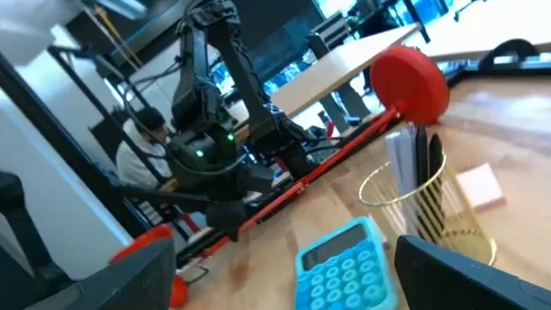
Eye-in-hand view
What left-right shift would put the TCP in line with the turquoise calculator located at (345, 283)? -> 73 millimeters right.
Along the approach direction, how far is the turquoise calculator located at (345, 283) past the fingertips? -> Around 223 millimeters.
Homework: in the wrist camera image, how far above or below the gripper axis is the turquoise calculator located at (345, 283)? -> 164 millimeters down.
